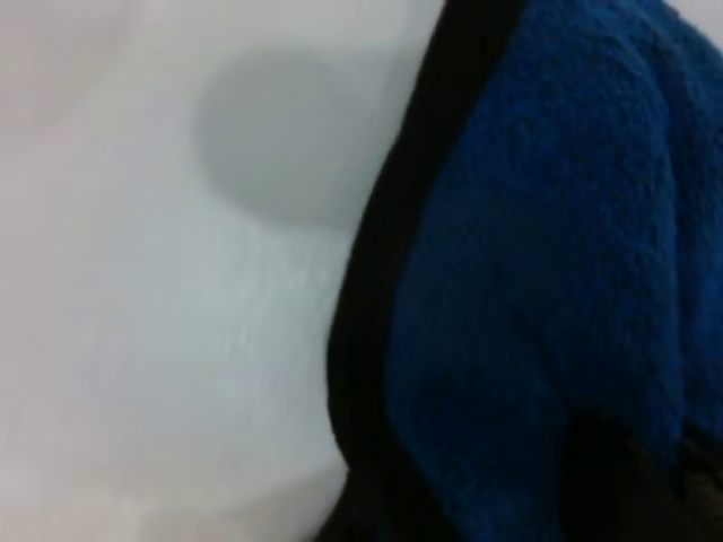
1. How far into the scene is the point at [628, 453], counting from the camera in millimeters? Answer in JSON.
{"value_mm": 107}
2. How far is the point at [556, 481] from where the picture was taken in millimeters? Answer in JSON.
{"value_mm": 119}
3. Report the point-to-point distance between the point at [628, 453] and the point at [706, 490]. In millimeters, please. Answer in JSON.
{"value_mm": 13}
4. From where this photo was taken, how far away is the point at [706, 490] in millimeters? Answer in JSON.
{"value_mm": 107}
